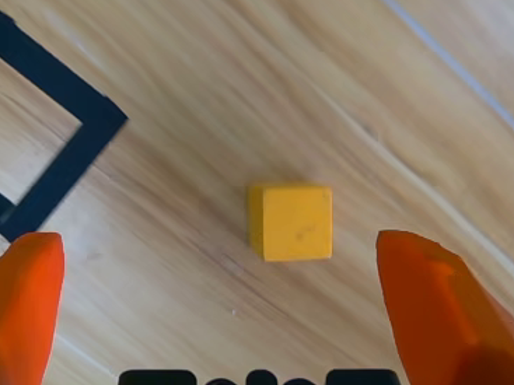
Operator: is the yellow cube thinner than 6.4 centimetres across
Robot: Yes.
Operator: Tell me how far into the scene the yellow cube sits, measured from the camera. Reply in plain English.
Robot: Maybe 30.4 centimetres.
